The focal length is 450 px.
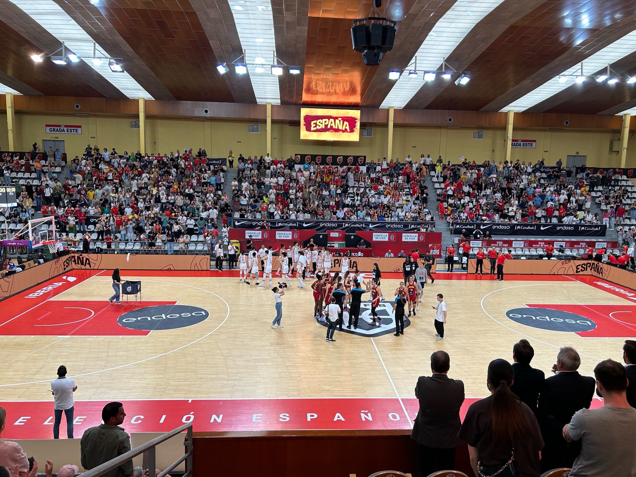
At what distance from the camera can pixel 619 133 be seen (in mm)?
38859

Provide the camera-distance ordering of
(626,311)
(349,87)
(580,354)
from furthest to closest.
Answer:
(349,87), (626,311), (580,354)

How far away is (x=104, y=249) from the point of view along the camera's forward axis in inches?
980

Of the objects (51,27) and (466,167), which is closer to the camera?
(51,27)

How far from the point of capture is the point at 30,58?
25.2 m

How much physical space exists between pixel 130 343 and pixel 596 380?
40.6 ft

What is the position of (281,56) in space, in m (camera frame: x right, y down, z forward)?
(-1.89, -9.48, 23.49)

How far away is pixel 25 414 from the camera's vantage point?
9084mm

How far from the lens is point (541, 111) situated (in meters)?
36.3

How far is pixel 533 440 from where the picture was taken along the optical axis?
3.59 meters

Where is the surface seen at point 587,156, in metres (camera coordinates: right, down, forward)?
(23.65, -7.25, 39.43)

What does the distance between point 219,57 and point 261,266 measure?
37.6ft

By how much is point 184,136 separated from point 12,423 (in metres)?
31.5

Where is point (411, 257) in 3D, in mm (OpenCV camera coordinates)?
(4390, 902, 21116)

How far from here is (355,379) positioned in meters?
10.9

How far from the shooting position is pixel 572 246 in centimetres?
2842

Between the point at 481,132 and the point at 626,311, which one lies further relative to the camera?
the point at 481,132

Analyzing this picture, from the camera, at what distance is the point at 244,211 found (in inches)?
1171

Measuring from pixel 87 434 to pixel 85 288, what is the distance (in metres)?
17.3

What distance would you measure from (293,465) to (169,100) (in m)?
35.0

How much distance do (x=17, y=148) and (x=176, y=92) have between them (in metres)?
14.6

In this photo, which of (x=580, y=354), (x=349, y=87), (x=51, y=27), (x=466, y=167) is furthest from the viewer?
(x=466, y=167)

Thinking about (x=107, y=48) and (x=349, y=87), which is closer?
(x=107, y=48)
